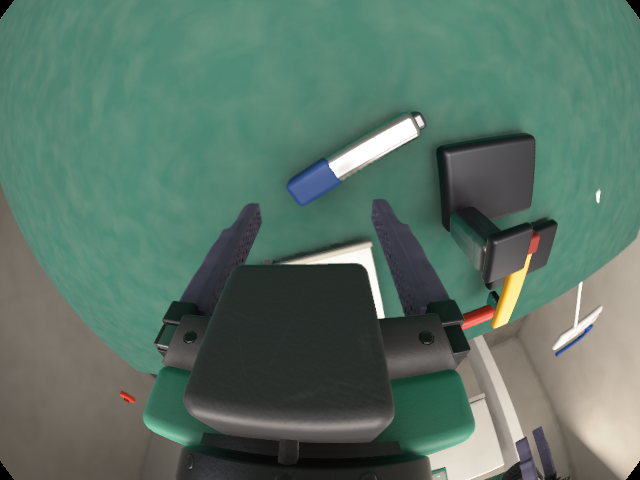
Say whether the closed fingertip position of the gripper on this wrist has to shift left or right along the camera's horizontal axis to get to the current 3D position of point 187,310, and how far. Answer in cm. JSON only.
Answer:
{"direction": "left", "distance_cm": 4.7}

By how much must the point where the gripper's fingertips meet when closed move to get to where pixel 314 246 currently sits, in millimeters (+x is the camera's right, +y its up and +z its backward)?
(-4, -29, -109)

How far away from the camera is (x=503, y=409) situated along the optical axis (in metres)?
0.619

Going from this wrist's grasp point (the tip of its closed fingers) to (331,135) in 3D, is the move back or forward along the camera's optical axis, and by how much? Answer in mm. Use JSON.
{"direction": "forward", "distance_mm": 41}

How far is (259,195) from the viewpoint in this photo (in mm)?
242

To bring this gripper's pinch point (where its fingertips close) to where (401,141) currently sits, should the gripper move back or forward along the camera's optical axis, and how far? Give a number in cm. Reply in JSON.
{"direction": "forward", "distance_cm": 2.2}

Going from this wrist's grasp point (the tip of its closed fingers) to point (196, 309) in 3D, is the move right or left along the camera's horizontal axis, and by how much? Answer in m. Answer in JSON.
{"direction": "left", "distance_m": 0.044}

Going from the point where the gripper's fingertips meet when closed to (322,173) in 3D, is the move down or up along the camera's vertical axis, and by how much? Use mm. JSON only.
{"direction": "up", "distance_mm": 39}

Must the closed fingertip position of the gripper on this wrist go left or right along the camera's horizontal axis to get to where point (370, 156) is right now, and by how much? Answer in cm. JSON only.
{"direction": "right", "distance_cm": 4.8}

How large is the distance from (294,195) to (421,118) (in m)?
0.141

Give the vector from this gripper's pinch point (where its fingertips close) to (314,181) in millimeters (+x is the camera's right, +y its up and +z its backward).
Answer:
(-2, 33, -43)

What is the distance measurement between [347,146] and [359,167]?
0.87 inches

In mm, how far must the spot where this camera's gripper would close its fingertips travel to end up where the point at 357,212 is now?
96

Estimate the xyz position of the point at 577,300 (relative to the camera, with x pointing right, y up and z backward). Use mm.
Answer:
(860, -202, -419)

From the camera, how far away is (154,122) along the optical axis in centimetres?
19.0

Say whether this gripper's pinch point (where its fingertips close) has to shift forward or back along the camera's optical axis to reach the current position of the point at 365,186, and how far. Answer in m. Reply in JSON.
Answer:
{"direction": "forward", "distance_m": 0.069}

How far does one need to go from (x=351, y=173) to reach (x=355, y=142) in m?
0.029

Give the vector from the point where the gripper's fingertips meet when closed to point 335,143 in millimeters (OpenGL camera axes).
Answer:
(18, 72, -46)

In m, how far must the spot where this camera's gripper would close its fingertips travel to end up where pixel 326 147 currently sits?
0.084

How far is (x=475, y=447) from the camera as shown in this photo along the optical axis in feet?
1.845
